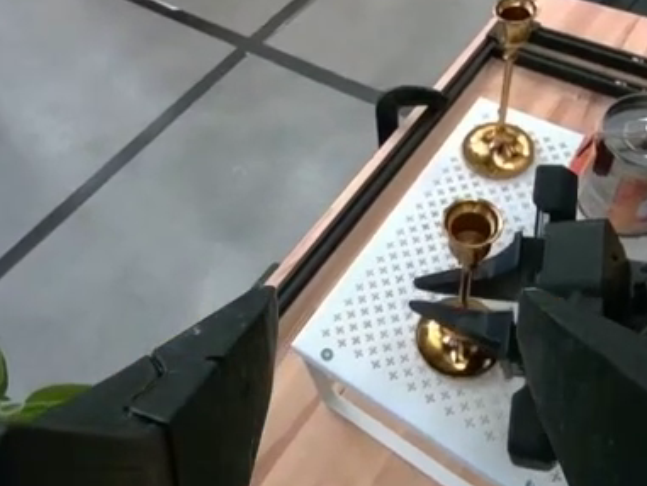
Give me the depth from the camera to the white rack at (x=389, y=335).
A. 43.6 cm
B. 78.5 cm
A
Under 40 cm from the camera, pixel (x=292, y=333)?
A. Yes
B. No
B
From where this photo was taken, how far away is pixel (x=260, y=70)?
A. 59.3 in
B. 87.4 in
B
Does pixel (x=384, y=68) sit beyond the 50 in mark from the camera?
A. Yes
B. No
A
